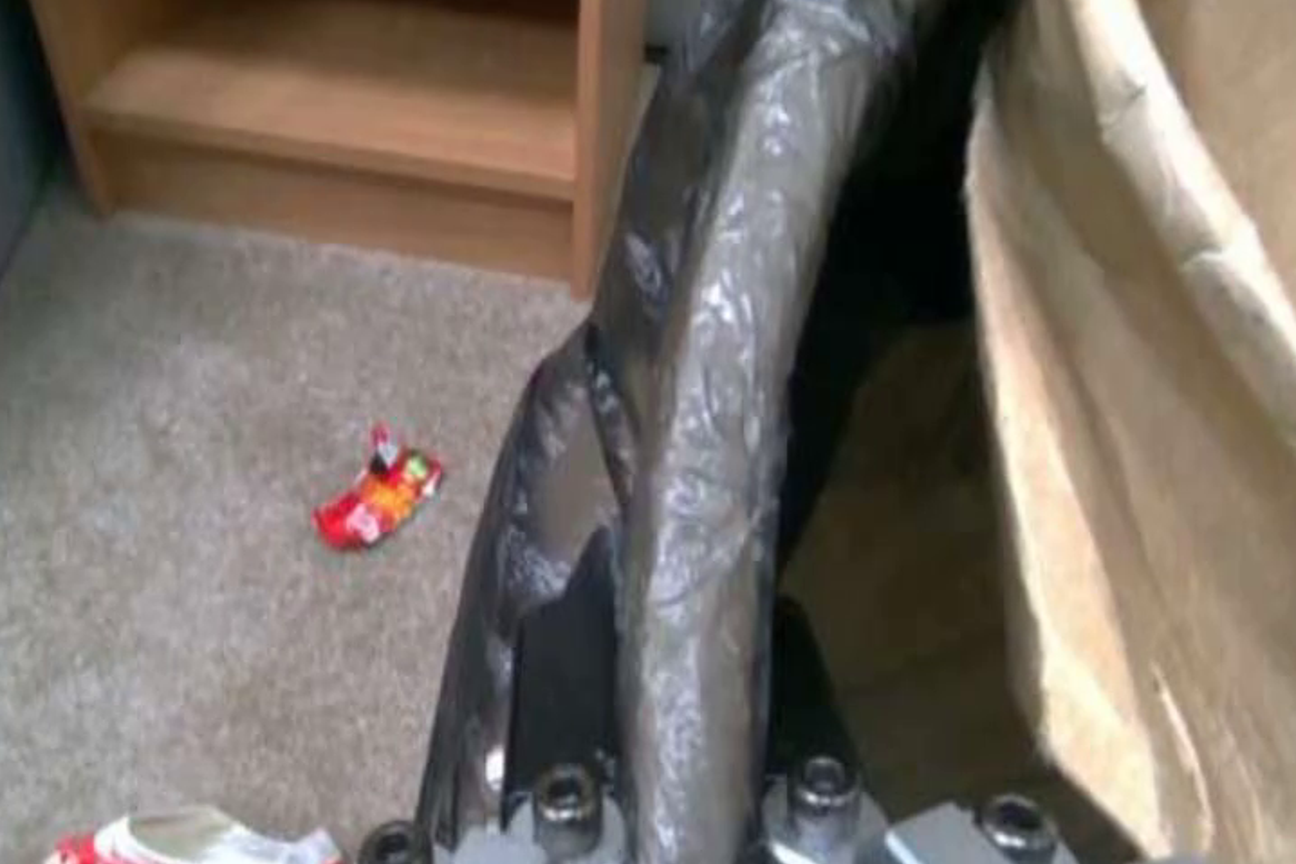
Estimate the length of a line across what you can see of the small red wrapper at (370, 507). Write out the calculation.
Actual size ≈ 7.2 cm
Edges: (340, 548), (412, 450)
Apparent size = sqrt((412 - 340)^2 + (548 - 450)^2) = 122 px
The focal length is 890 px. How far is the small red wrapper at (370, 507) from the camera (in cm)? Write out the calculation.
Distance = focal length * actual size / apparent size = 890 * 7.2 / 122 = 52.5 cm
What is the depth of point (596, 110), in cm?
58.0
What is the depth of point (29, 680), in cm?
45.1
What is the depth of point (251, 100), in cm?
67.6
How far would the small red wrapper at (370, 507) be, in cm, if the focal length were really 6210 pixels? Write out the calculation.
Distance = focal length * actual size / apparent size = 6210 * 7.2 / 122 = 366.5 cm
